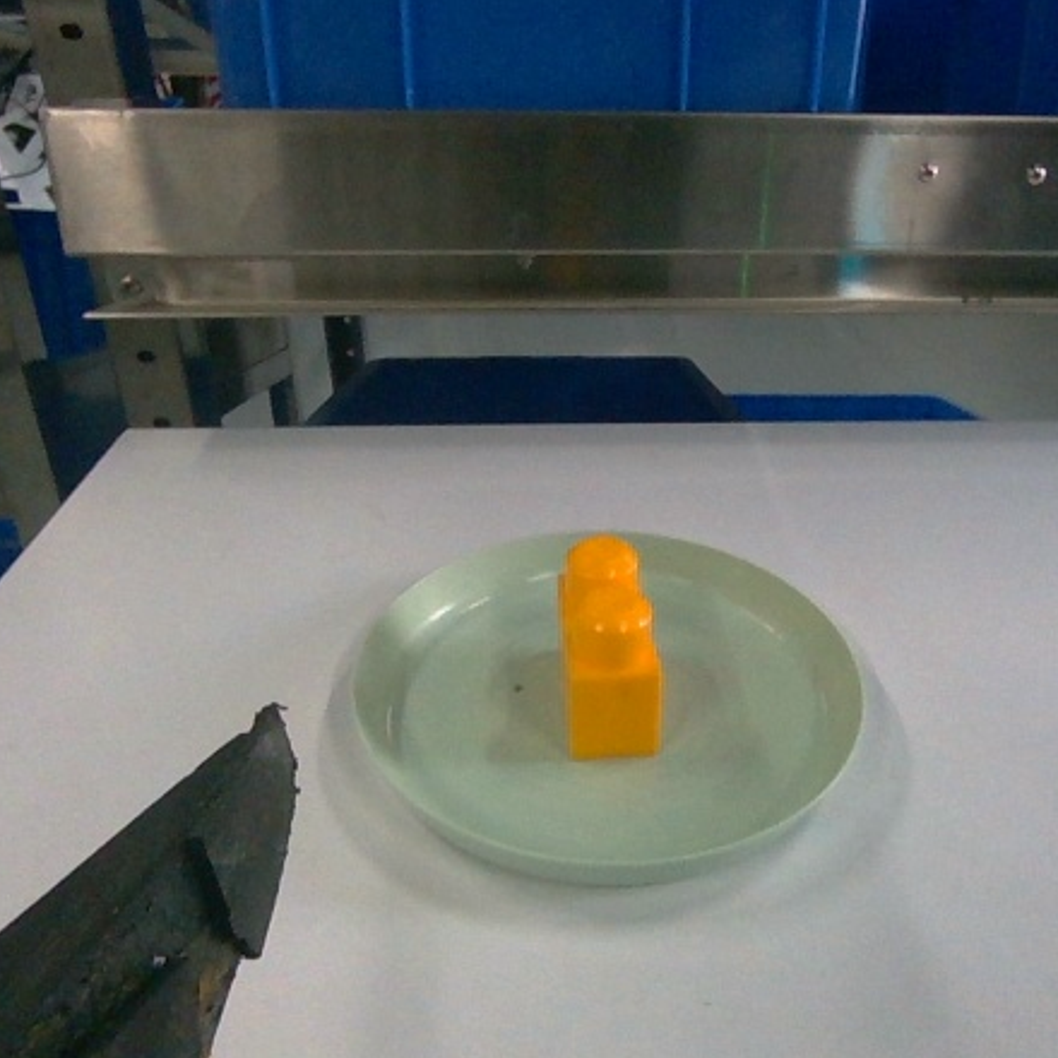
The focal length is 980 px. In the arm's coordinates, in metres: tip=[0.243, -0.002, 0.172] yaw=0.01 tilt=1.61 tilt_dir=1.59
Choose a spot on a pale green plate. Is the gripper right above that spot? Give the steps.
Pale green plate: at (460, 722)
Where the gripper would land: below the picture
Offset right in the picture: about -0.057 m
Offset up in the picture: about 0.191 m
Picture right, in the arm's axes = (cos(yaw), sin(yaw)) = (cos(0.01), sin(0.01)) = (1.000, 0.010)
Picture up, in the arm's axes = (-sin(yaw), cos(yaw)) = (-0.010, 1.000)
Move = offset right * picture right + offset up * picture up = -0.057 * (1.000, 0.010) + 0.191 * (-0.010, 1.000) = (-0.059, 0.190) m
New position = tip + move = (0.243, -0.002) + (-0.059, 0.190) = (0.184, 0.188) m
Length of the move = sqrt((-0.059)^2 + 0.190^2) = 0.199 m
Lined up (within 0.02 m)? 0.199 >= 0.02, so no
